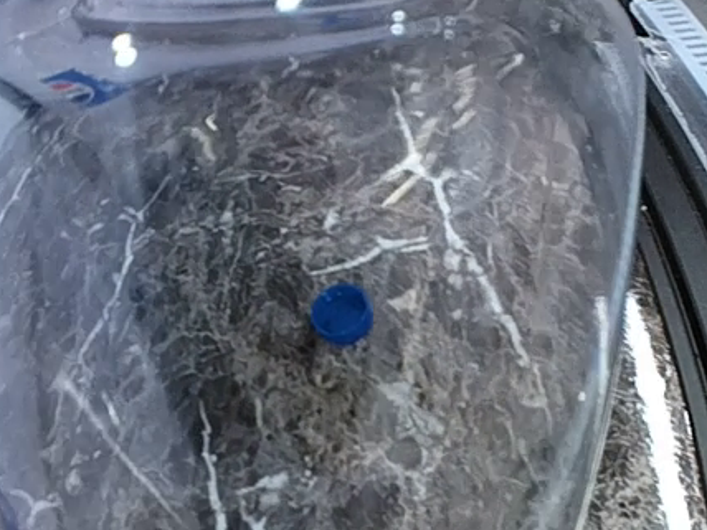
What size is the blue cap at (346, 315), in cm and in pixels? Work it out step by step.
Actual size ≈ 3.4 cm
Edges: (311, 315), (372, 315)
Size in pixels = 372 - 311 = 61 px
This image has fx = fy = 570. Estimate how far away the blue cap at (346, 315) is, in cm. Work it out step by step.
Depth = focal length · actual size / size in pixels = 570 · 3.4 / 61 = 31.8 cm
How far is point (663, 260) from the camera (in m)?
0.245
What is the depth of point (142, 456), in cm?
30.1
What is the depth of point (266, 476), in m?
0.270
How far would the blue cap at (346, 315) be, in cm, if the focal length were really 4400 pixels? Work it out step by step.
Depth = focal length · actual size / size in pixels = 4400 · 3.4 / 61 = 245.2 cm
